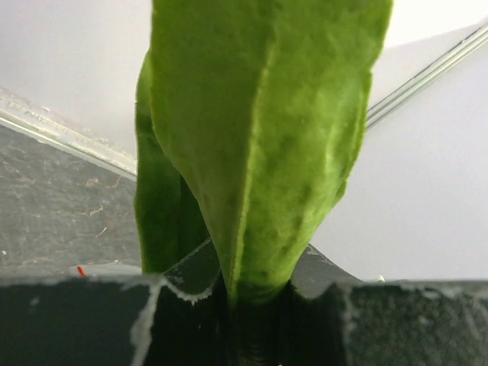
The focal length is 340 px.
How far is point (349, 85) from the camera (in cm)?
6.1
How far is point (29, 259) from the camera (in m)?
0.411
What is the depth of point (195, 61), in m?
0.061
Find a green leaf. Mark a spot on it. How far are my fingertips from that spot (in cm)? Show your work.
Where the fingertips would meet: pixel (256, 214), depth ≈ 14.9 cm
Green leaf: pixel (265, 47), depth ≈ 5.6 cm
Forward = object depth − fingertip depth = 5.6 − 14.9 = -9.3 cm
Right of the fingertips ≈ 0.3 cm
Down from the fingertips ≈ -3.9 cm
Straight-line distance = √(forward² + right² + down²) = √((-9.3)² + 0.3² + (-3.9)²) = 10.1 cm
